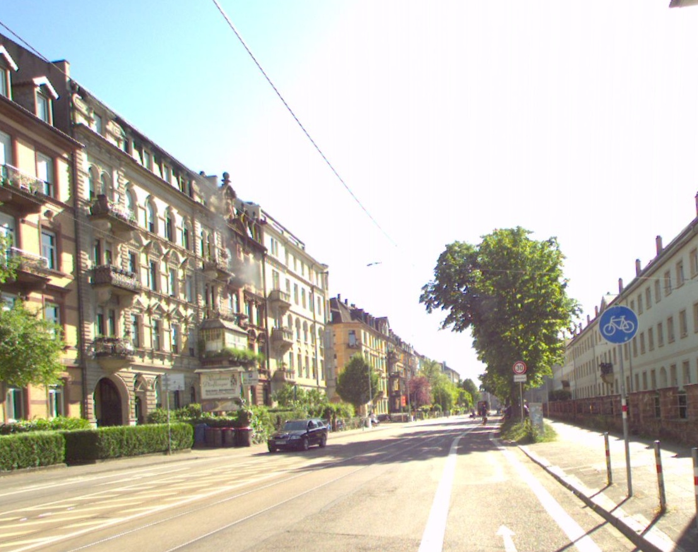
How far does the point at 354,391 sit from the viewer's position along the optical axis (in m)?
77.1

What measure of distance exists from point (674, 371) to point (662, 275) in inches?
252

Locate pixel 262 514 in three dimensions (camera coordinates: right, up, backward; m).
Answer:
(-1.39, -3.77, -9.55)

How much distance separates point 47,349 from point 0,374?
3.10 meters

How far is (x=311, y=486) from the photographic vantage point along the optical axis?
13105 mm

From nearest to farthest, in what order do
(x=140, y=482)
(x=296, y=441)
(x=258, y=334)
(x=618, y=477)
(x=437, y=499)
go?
(x=437, y=499)
(x=618, y=477)
(x=140, y=482)
(x=296, y=441)
(x=258, y=334)

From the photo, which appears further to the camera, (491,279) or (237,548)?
(491,279)

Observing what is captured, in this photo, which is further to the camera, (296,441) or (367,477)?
(296,441)

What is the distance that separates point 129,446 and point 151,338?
13830 millimetres

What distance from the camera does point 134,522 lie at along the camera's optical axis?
970cm

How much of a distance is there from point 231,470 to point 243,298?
34.9m

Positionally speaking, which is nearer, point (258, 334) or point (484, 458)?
point (484, 458)

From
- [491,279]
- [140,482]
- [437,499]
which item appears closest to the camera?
[437,499]

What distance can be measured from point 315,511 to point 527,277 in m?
24.4

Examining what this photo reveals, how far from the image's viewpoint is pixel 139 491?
564 inches

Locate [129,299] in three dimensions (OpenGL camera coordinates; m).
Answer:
(-11.96, -1.52, -36.20)

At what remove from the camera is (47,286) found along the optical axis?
31192mm

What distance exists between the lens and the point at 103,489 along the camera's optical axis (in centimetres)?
1545

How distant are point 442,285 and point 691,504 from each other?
109 ft

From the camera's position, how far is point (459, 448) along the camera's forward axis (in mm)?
22297

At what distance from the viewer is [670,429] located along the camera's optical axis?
16696 millimetres

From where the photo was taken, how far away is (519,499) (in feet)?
31.7

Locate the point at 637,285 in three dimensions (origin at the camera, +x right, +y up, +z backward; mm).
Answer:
(22148, -571, -45451)
